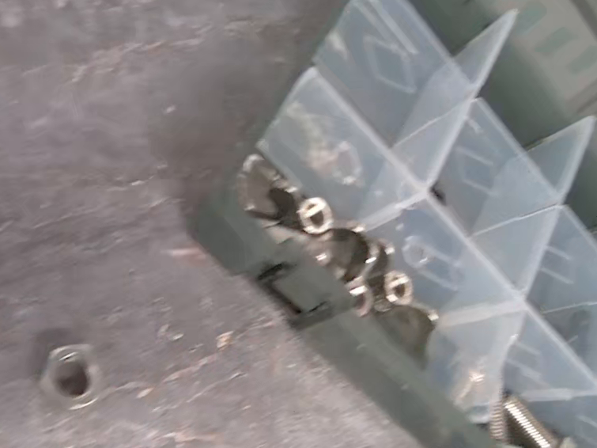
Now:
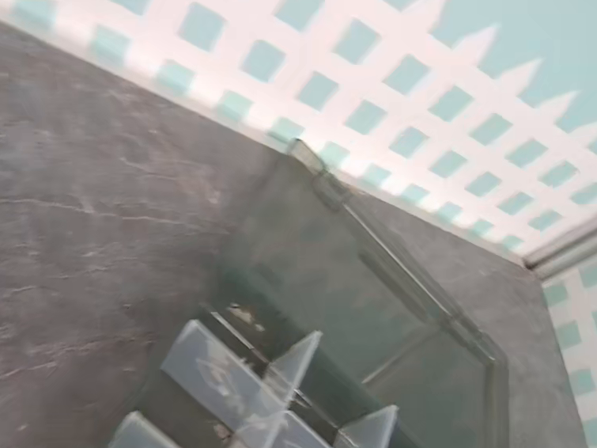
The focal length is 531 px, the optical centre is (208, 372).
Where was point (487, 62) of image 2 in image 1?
out of view
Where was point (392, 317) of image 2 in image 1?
[573, 40]
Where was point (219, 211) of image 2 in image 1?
out of view
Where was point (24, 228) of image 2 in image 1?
out of view
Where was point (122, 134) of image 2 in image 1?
out of view
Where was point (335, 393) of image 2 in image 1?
[514, 106]
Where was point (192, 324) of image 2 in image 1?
out of view
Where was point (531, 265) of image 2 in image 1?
out of view
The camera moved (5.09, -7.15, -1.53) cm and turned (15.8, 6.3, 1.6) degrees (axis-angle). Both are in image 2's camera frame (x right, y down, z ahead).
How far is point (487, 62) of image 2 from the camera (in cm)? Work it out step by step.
Same point in image 1: out of view, so can't triangulate
Depth ~ 46.4 cm
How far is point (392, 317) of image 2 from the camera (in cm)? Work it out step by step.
Same point in image 1: (573, 40)
Lens distortion: small, but non-square pixels can throw off triangulation
Depth ~ 48.4 cm
